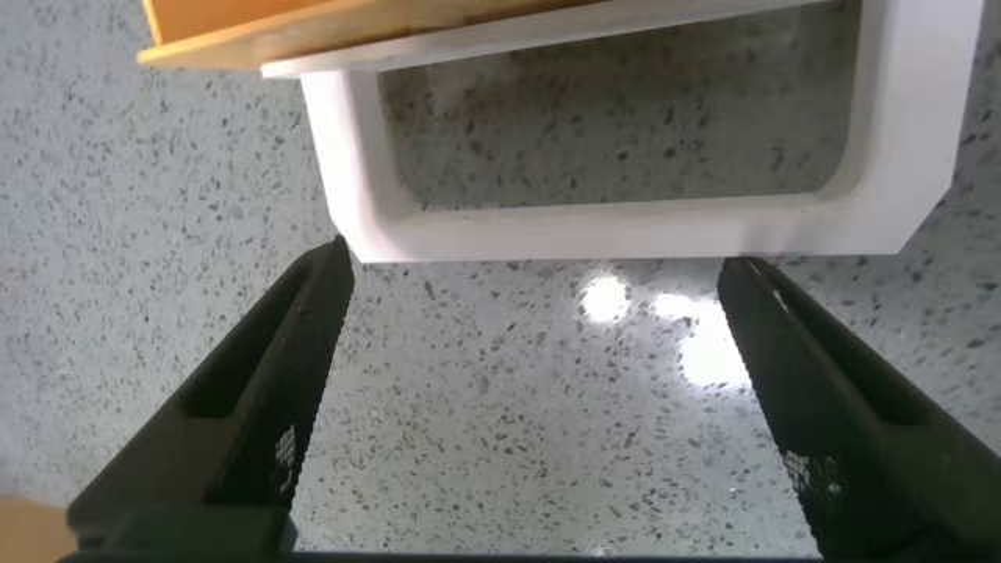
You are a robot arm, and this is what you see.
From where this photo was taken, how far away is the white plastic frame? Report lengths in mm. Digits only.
98
